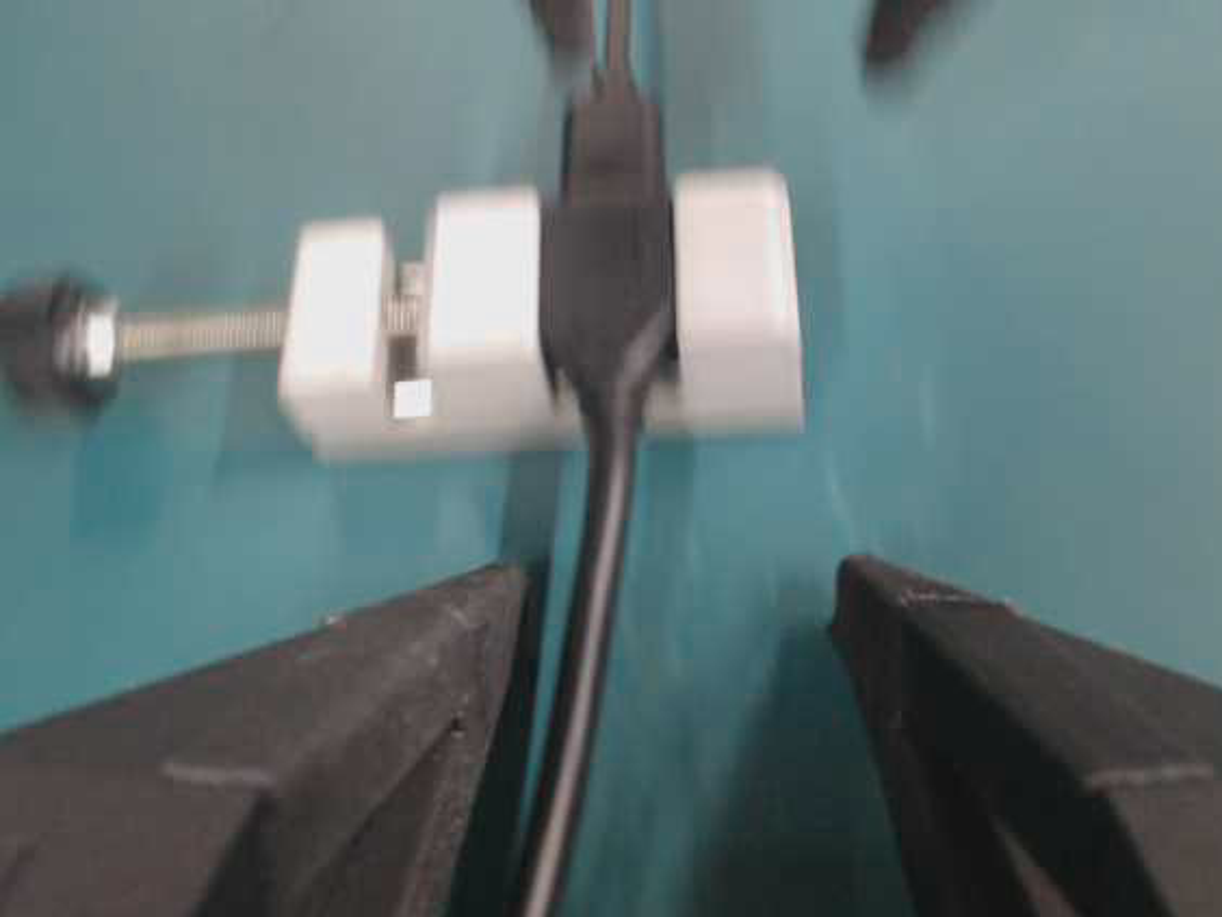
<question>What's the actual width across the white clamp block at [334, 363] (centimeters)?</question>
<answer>The white clamp block at [334, 363]: about 1.2 cm.</answer>
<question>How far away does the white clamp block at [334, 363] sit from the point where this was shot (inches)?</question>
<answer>Roughly 6.7 in.</answer>
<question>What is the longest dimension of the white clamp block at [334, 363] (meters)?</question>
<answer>About 0.030 m.</answer>
